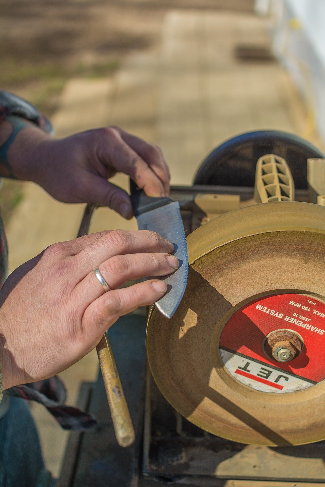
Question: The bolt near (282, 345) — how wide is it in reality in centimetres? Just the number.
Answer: 3.6

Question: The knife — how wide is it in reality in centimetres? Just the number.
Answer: 4.1

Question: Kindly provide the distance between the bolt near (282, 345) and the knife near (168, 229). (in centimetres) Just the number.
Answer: 14.4

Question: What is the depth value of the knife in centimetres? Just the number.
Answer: 58.3

